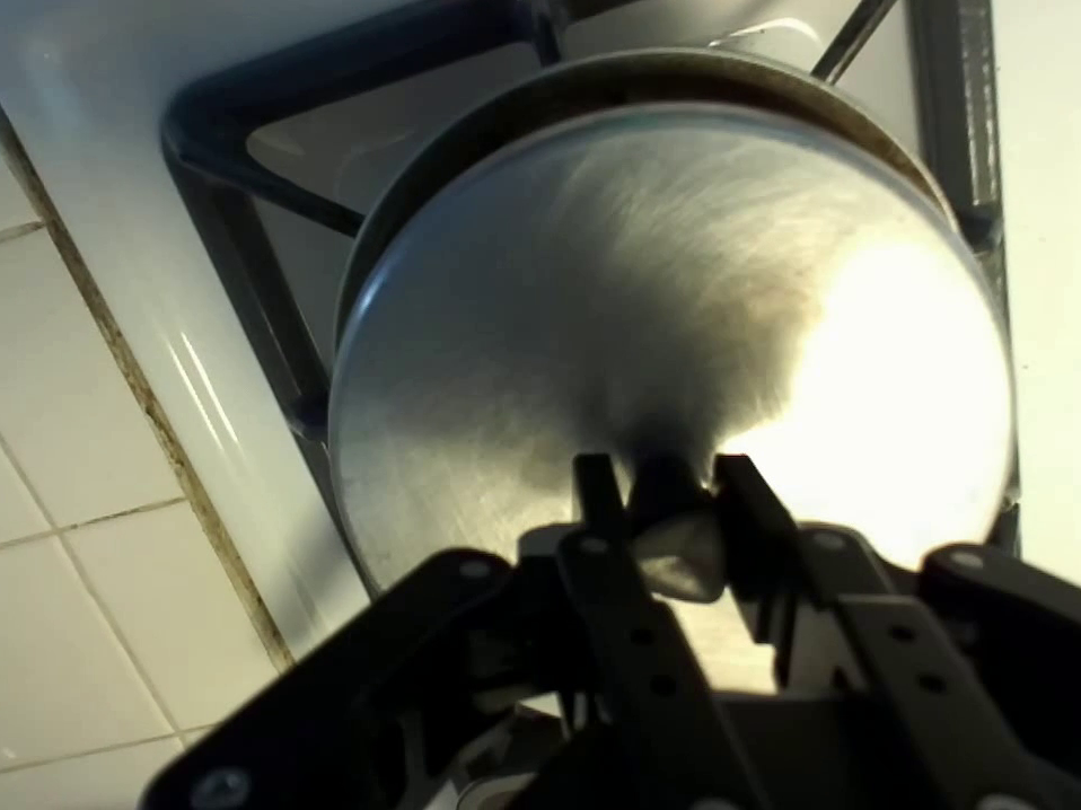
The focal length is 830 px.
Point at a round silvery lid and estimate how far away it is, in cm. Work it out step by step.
Pixel: (676, 287)
Endpoints: (340, 350), (1000, 326)
Size in pixels = √((1000 − 340)² + (350 − 326)²) = 660 px
Actual size ≈ 14.1 cm
Distance from the camera = focal length × actual size / size in pixels = 830 × 14.1 / 660 = 17.7 cm
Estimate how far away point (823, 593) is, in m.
0.110
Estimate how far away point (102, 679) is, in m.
0.368
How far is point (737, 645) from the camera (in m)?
0.201
